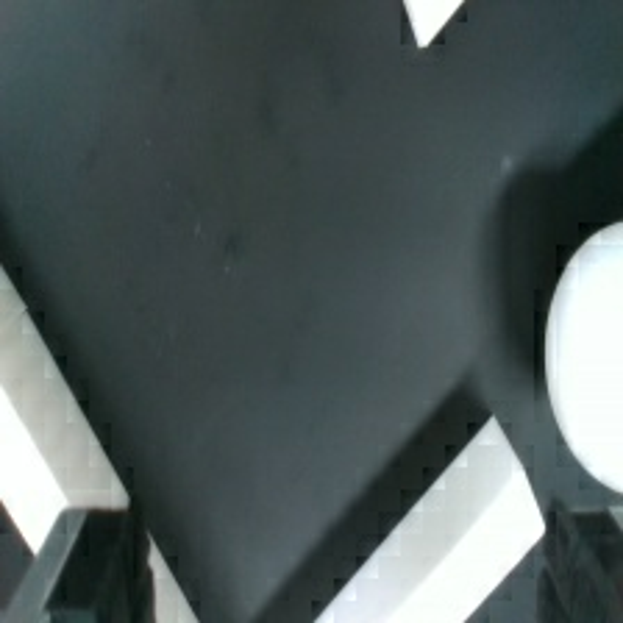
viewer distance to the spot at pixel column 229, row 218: 19.1 centimeters
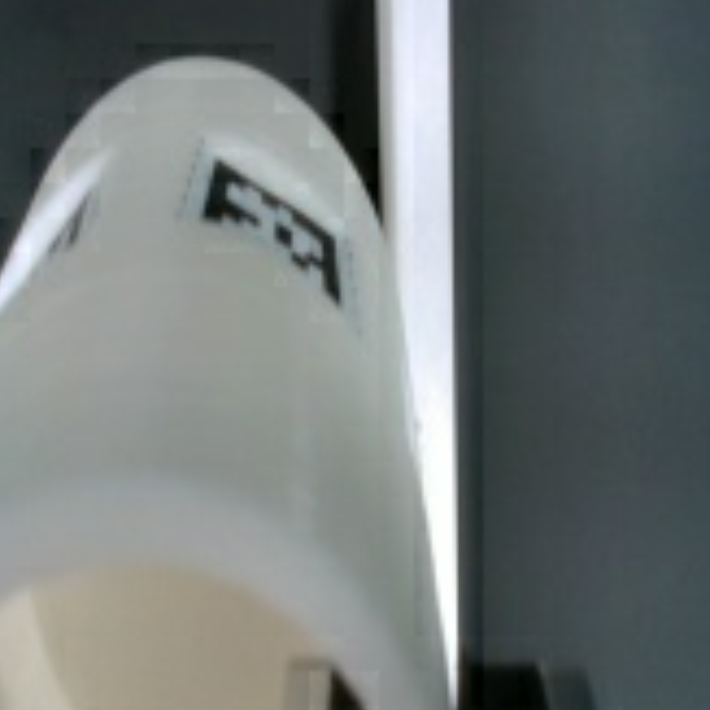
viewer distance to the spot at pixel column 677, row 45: 27.8 centimeters
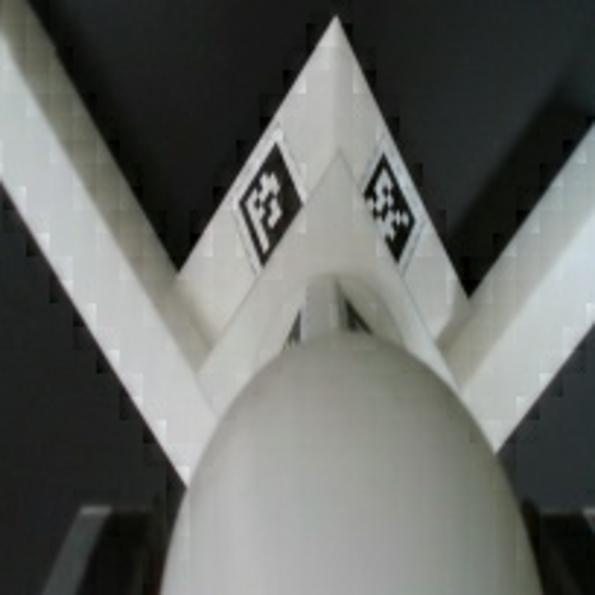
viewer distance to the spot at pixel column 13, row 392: 20.4 centimeters
